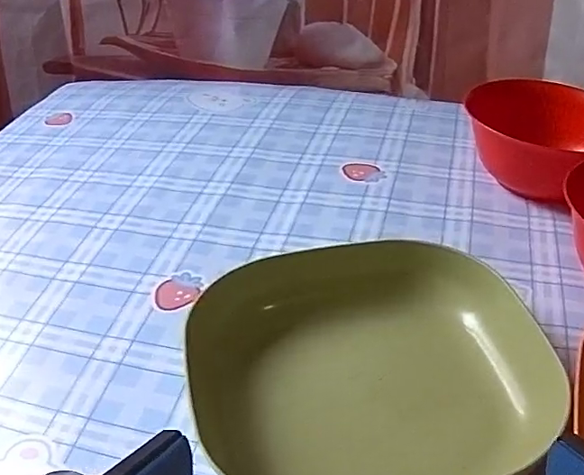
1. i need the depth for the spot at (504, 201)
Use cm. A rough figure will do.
39 cm
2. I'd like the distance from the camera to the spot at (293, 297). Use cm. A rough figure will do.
31 cm
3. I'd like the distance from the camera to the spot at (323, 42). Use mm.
637 mm
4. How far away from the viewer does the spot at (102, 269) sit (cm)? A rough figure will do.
36 cm
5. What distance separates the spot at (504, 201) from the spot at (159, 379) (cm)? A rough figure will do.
23 cm
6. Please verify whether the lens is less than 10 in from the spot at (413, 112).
no
